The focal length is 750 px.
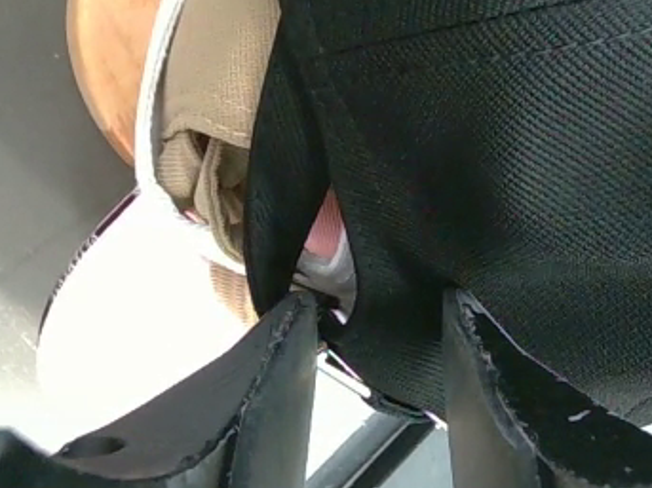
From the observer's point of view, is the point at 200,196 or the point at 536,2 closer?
the point at 536,2

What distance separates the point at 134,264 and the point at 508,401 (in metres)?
0.13

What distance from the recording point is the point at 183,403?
0.09 m

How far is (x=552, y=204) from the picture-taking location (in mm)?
128

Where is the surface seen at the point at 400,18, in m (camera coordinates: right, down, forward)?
(0.013, -0.038, 0.123)

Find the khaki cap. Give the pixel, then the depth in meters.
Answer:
[219,80], 0.153 meters

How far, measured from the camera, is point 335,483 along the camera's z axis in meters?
0.42

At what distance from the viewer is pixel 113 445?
0.251 feet

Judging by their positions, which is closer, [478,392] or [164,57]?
[478,392]

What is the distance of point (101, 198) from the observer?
31.1 cm

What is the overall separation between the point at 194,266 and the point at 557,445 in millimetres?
138

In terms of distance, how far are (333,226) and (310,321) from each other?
0.03 meters

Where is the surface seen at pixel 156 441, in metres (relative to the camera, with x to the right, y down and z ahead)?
(-0.017, 0.020, 0.079)

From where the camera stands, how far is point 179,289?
204 mm

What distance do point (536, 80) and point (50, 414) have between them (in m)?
0.27

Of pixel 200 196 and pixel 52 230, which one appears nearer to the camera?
pixel 200 196

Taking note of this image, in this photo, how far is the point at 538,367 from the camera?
0.10m

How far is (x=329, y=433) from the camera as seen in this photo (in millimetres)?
401
